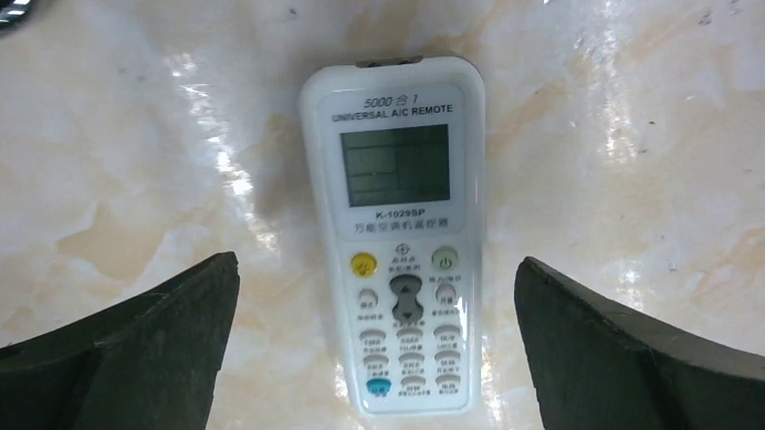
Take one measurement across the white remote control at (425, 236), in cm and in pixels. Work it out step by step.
Real span ≈ 4.7 cm
Endpoints: (324, 236), (482, 236)
Apparent span = 482 − 324 = 158 px
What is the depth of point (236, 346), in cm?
19.5
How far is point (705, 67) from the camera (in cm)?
13.9
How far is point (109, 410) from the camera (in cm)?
8.0
